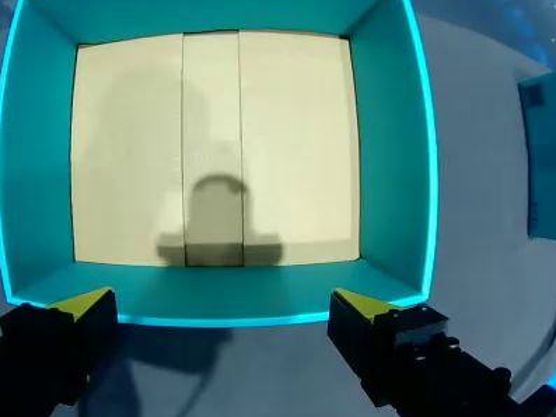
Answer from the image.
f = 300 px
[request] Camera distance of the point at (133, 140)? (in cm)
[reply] Relative to the camera, the point at (133, 140) sits at a depth of 30.3 cm.
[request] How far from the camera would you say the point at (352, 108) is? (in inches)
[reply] Measured from the camera, the point at (352, 108) is 13.6 in away.
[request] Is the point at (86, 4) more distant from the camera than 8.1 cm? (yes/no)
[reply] yes
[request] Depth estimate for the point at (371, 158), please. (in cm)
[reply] From where the picture was taken, the point at (371, 158) is about 32.3 cm away.
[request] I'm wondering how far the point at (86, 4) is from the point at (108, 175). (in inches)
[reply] The actual distance between the point at (108, 175) and the point at (86, 4) is close to 7.8 in.
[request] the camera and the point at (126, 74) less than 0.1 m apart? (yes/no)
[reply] no
